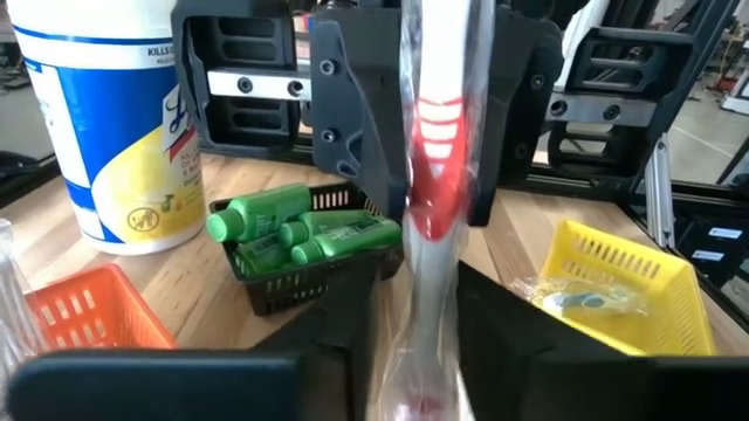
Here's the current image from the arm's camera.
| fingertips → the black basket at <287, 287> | 7.6 in |
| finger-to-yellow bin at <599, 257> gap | 12.9 in |
